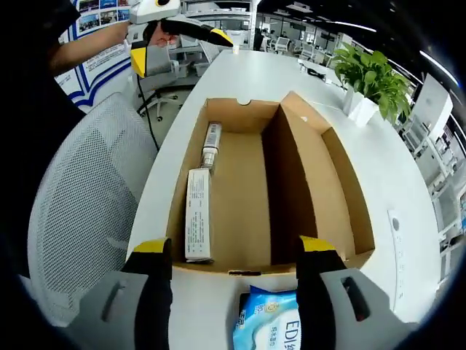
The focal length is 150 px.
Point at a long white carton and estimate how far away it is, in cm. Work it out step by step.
Location: (196, 229)
Endpoints: (185, 215), (209, 214)
Size in the image = sqrt((209 - 185)^2 + (215 - 214)^2) = 24 px
Real size ≈ 2.8 cm
Distance = focal length * real size / size in the image = 150 * 2.8 / 24 = 17.5 cm
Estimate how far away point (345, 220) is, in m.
0.201
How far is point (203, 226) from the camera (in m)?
0.162
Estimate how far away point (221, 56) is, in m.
0.921
